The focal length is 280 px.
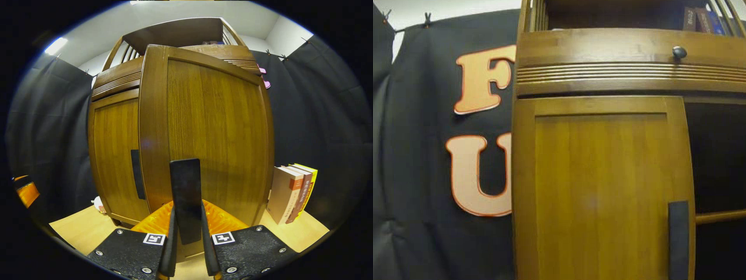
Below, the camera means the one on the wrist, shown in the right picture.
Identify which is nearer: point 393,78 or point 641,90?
point 641,90

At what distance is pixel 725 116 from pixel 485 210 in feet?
2.553

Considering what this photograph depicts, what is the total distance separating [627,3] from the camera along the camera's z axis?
2.713 feet

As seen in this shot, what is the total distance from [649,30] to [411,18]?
135.8 cm

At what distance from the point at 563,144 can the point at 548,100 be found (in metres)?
0.083

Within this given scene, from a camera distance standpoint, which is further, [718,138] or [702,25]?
[702,25]

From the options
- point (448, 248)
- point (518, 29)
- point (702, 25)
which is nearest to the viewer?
point (518, 29)

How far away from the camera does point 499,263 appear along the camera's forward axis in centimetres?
87.1

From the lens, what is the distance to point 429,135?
993 millimetres

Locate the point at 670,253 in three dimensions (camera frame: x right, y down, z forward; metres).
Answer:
(0.153, 0.176, 0.333)

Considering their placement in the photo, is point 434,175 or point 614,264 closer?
point 614,264

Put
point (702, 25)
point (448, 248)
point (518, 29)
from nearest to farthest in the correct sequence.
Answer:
1. point (518, 29)
2. point (702, 25)
3. point (448, 248)

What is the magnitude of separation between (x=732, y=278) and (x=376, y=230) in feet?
3.362

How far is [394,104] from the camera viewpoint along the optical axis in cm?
97.5

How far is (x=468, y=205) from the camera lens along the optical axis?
2.943 ft

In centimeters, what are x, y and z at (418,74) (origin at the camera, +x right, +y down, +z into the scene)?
(-60.1, -33.0, 105.6)

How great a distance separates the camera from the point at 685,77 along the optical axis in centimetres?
43.0

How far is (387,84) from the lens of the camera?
998mm

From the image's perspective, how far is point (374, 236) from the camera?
0.744m

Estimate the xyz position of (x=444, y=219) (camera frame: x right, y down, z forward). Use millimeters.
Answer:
(-429, 323, 927)

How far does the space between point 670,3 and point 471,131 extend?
86.5 centimetres

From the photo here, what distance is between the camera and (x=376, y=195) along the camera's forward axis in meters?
0.808

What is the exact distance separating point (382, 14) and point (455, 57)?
1.547ft
